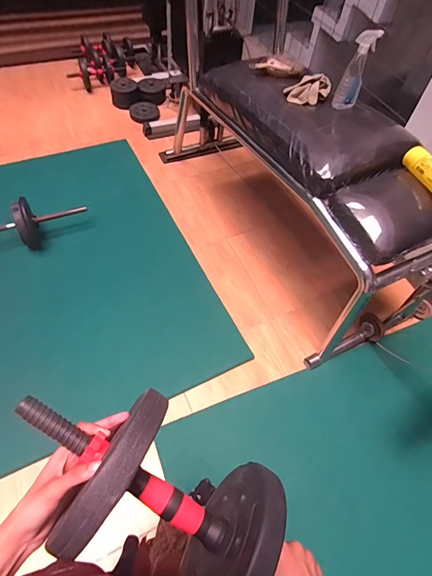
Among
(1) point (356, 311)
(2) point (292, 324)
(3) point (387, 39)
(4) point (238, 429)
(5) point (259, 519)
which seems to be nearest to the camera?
(5) point (259, 519)

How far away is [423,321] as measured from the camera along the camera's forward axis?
1473 mm

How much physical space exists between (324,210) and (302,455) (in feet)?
2.892

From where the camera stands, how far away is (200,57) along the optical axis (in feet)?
5.261

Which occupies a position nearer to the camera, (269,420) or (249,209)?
(269,420)

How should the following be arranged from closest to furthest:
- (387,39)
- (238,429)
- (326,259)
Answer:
(238,429)
(326,259)
(387,39)

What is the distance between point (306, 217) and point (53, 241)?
48.73 inches

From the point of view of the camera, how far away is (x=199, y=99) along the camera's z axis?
158.9 cm

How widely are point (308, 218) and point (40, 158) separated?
1.508 meters

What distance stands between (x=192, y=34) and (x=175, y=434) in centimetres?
163.9

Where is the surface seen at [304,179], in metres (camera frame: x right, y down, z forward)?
(0.277, -0.338, 1.083)

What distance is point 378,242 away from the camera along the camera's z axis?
1.007 metres

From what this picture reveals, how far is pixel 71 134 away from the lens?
2.121 metres

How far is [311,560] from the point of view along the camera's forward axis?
383mm

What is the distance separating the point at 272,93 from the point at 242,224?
673 mm

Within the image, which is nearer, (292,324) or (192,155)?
(292,324)

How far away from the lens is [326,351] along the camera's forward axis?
4.408ft

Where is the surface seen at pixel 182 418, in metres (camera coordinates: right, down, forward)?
(-0.123, 0.479, 1.280)

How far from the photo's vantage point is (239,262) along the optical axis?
1.678 metres

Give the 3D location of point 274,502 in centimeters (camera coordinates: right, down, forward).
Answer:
(6.0, 22.0, 35.6)

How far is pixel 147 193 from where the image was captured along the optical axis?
6.068 feet

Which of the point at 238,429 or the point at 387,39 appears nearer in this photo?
the point at 238,429

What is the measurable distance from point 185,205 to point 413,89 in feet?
5.412
